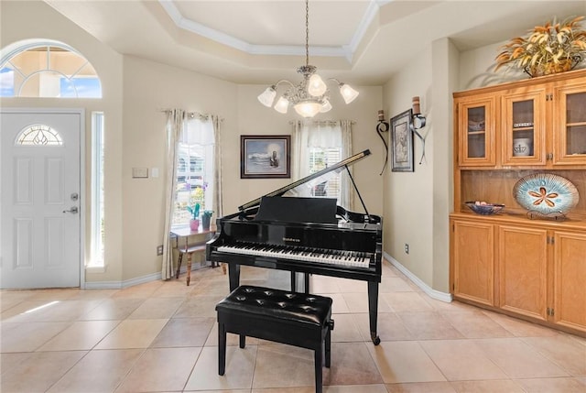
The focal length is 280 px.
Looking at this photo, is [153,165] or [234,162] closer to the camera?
[153,165]

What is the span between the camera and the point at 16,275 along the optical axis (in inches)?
135

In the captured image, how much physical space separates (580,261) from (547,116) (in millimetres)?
1312

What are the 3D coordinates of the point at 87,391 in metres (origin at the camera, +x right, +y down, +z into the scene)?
(-1.35, 1.28, 1.82)

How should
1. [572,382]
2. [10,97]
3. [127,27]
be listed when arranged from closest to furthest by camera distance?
[572,382] → [127,27] → [10,97]

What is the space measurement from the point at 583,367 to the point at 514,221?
1198mm

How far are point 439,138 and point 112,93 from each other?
395cm

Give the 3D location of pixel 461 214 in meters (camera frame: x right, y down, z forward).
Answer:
(1.83, 0.20, 3.01)

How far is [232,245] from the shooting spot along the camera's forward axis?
2.50m

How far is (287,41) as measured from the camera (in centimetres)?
376

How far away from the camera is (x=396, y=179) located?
416cm

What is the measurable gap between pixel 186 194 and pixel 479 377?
3863mm

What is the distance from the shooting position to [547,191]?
2621 millimetres

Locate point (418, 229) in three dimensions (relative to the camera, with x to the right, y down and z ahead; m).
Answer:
(1.61, 0.42, 3.53)

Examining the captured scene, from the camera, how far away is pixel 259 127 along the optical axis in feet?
15.1

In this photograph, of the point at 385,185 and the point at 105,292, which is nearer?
the point at 105,292

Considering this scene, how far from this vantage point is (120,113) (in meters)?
3.45

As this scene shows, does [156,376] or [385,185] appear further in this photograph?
[385,185]

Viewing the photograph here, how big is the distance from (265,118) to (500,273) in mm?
3731

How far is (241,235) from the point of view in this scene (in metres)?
2.53

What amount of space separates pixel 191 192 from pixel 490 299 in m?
3.96

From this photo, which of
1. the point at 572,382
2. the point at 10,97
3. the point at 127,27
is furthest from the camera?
the point at 10,97

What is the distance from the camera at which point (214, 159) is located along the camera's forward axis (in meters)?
4.30
